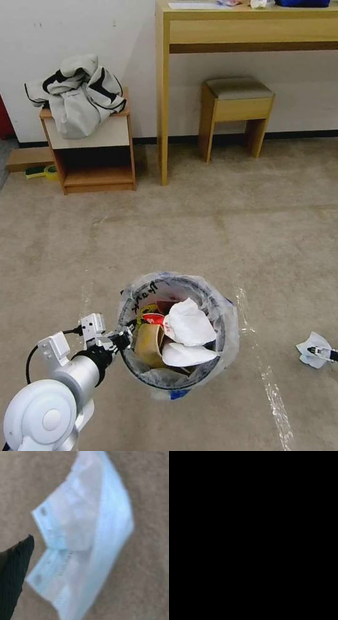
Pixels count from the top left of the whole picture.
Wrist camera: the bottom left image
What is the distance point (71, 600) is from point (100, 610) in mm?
33

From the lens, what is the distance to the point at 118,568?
0.164m

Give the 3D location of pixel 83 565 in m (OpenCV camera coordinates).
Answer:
(-0.001, 0.020, 0.153)

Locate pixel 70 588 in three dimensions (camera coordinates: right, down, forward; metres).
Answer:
(-0.012, 0.037, 0.153)

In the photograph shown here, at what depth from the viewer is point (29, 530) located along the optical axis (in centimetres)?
18.7

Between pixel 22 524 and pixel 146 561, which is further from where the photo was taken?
pixel 22 524

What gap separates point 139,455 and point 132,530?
5.5 cm

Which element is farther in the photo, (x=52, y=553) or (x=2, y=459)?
(x=2, y=459)

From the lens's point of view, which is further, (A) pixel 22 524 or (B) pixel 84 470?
(A) pixel 22 524

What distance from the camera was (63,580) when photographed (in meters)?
0.157

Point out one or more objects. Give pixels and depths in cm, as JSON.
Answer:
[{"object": "crumpled white tissue", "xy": [85, 535], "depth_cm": 15.6}]

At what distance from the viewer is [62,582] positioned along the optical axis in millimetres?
157

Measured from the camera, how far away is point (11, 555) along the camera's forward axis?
0.310 feet

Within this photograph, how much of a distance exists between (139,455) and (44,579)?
0.420 feet

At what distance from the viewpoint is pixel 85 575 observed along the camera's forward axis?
0.490 feet

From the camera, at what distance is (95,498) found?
0.510ft

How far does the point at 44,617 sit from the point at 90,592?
6.0 cm

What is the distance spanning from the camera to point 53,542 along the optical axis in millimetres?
168
